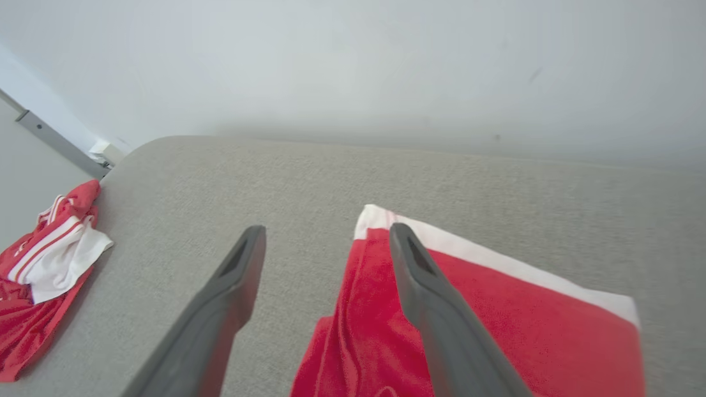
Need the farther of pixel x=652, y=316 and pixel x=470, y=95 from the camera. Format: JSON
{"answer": "pixel x=470, y=95"}
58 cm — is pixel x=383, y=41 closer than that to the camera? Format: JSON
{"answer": true}
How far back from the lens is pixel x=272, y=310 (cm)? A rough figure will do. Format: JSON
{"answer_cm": 23}
